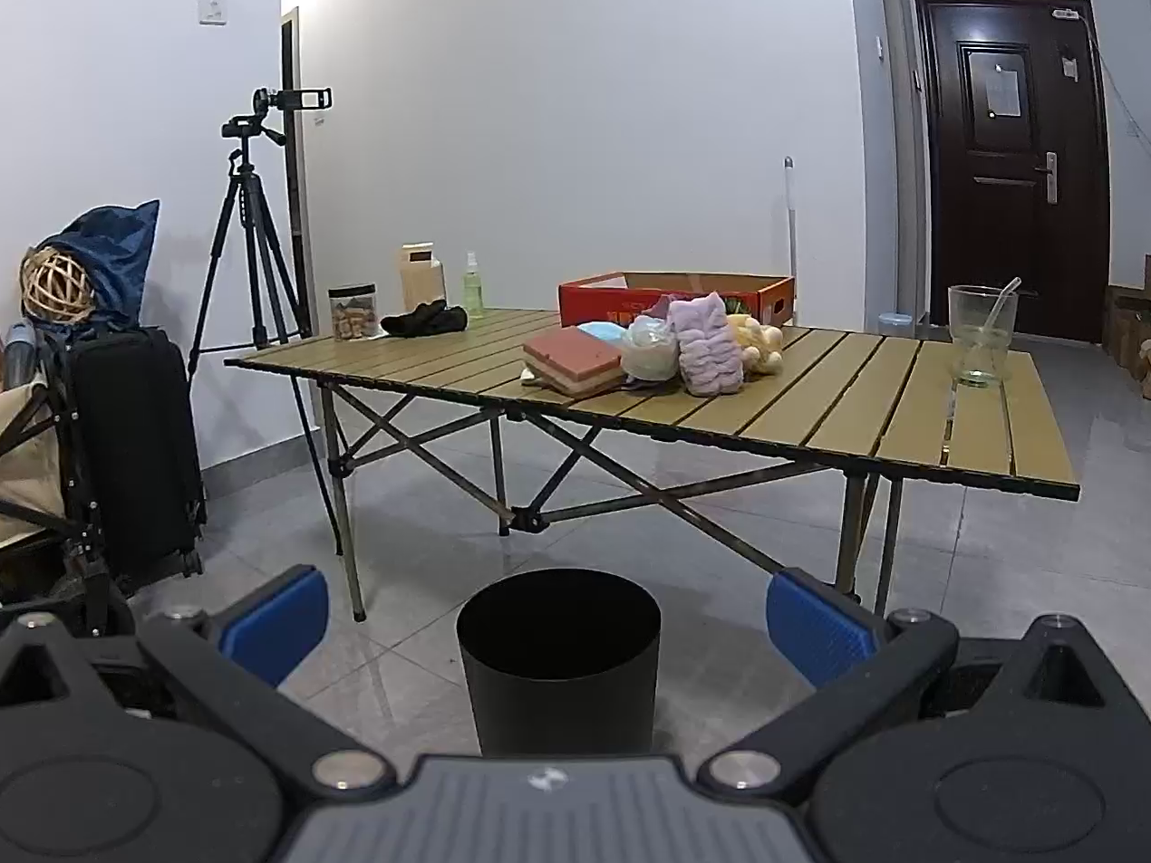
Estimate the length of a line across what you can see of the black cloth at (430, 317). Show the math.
True size ≈ 15.1 cm
Opposite edges: (380, 325), (465, 313)
Size in the image = √((465 − 380)² + (325 − 313)²) = 86 px
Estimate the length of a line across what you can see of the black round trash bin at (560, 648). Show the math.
True size ≈ 19.4 cm
Opposite edges: (463, 664), (656, 659)
Size in the image = √((656 − 463)² + (664 − 659)²) = 193 px
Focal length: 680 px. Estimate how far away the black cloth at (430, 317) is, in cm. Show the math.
Depth = focal length × true size ÷ size in the image = 680 × 15.1 ÷ 86 = 119.4 cm
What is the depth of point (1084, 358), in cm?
282.6
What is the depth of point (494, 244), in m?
2.801
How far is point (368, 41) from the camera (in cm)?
295.1
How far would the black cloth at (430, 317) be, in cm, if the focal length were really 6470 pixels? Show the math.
Depth = focal length × true size ÷ size in the image = 6470 × 15.1 ÷ 86 = 1136.0 cm
